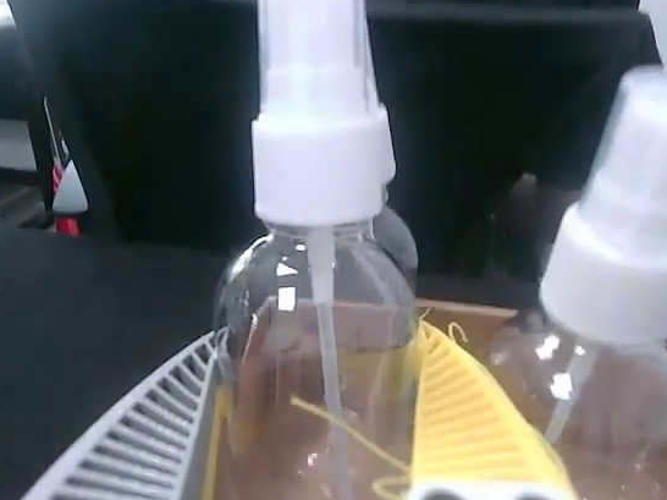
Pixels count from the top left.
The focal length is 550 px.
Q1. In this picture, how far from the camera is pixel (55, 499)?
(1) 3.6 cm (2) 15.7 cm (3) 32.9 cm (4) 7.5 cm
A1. (4)

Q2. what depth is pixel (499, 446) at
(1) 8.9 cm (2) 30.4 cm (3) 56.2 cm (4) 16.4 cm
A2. (1)

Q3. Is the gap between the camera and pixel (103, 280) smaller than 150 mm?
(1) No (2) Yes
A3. (1)

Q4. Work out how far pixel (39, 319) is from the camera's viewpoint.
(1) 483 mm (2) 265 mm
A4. (2)

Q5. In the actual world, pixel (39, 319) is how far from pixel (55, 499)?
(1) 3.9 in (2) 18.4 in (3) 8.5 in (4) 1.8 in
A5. (3)

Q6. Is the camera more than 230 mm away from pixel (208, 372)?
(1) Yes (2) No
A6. (2)

